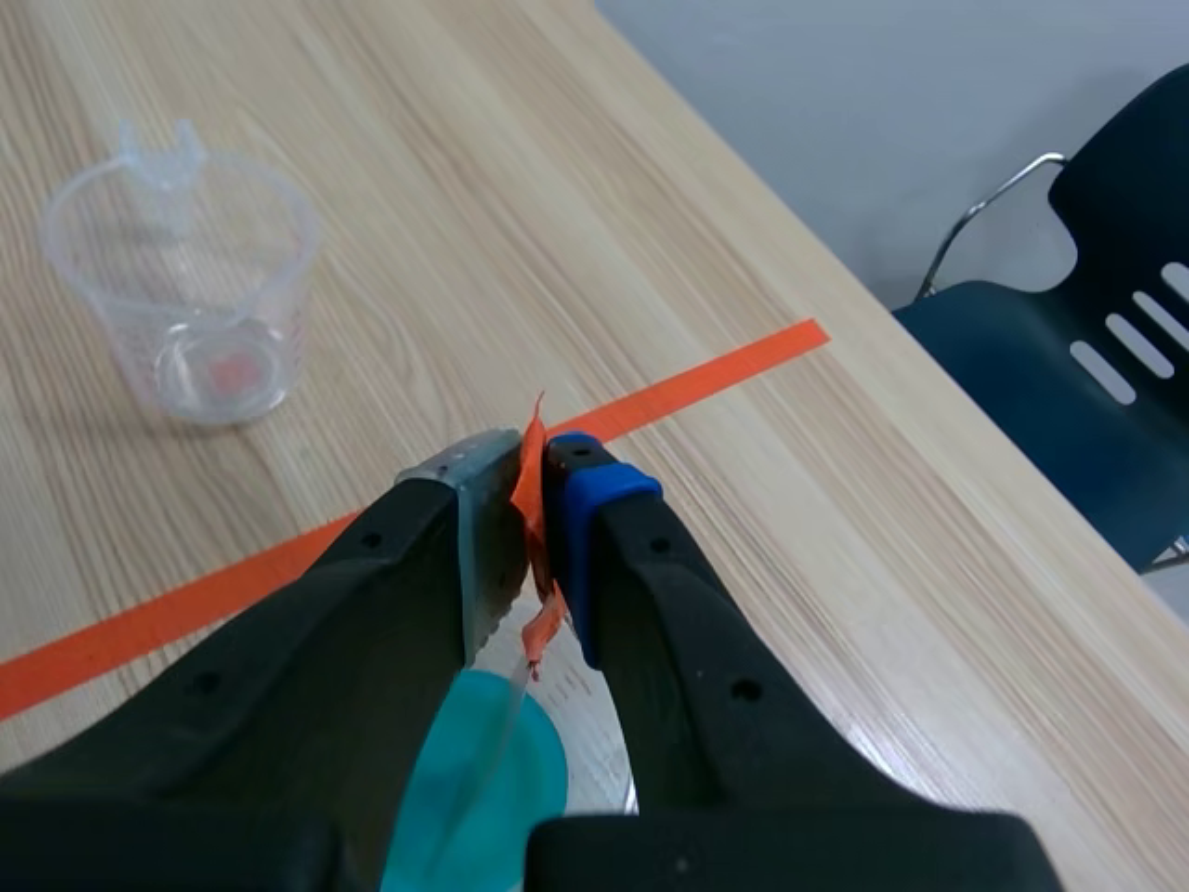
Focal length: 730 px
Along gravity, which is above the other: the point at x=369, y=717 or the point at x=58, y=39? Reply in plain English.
The point at x=369, y=717 is higher.
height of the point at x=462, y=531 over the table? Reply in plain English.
It's 8.5 inches up.
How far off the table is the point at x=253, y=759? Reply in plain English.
Its height is 9.5 inches.
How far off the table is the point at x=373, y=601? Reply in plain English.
It's 9.1 inches up.
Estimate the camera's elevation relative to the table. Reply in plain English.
The camera is at 12.3 inches.
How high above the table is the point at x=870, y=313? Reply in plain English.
Its height is 0.0 inches.
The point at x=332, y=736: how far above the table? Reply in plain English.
It's 9.0 inches up.
